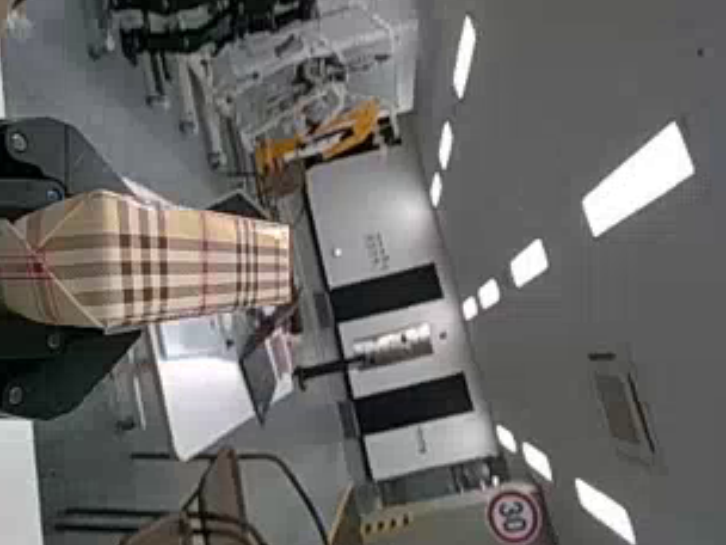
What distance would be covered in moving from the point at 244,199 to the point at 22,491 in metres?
0.753

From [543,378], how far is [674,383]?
230.9 centimetres

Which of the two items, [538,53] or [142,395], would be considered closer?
[142,395]

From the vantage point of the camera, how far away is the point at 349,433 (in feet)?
25.068

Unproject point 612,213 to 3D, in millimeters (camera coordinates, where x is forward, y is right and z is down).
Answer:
(3215, 1530, -361)

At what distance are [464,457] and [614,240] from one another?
5.140 metres

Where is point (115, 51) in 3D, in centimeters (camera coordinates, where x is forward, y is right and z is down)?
(296.6, -145.2, -129.8)

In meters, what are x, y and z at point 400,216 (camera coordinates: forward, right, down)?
(7.882, 0.551, -0.853)

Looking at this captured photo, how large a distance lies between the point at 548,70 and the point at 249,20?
2073mm

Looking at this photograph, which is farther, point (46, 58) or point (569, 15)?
point (569, 15)

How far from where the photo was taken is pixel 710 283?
98.26 inches

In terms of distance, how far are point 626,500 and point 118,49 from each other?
4.752 meters

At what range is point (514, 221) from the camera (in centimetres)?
501.9

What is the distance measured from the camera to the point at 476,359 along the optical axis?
775.8 cm

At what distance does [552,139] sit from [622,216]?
3.156 ft

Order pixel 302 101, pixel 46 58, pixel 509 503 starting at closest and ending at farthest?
pixel 46 58
pixel 509 503
pixel 302 101

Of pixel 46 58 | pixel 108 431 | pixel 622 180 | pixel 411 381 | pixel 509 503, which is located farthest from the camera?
pixel 411 381

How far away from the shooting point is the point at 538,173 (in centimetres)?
422.1

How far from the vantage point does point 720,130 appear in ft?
7.226

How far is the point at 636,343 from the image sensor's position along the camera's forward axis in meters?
3.330

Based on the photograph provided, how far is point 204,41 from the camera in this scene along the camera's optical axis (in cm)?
302.8

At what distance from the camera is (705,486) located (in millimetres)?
2957

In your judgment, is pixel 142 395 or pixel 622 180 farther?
pixel 622 180
